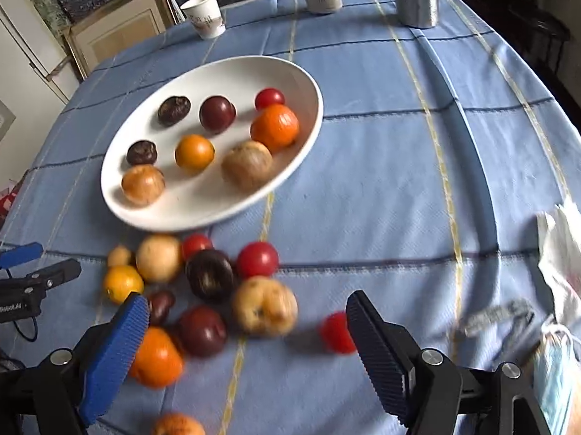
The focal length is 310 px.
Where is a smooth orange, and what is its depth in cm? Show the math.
Pixel: (275, 126)
Opposite edges: (260, 113), (292, 143)
Apparent size = √((292 - 260)² + (143 - 113)²) = 44 px
Real size ≈ 3.8 cm
Depth = focal length · real size / apparent size = 310 · 3.8 / 44 = 26.8 cm
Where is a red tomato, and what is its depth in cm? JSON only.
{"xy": [333, 330], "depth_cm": 17.4}
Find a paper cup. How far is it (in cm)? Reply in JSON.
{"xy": [201, 10], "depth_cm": 46.6}
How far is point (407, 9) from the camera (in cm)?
33.6
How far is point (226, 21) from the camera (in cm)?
54.9
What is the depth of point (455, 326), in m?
0.158
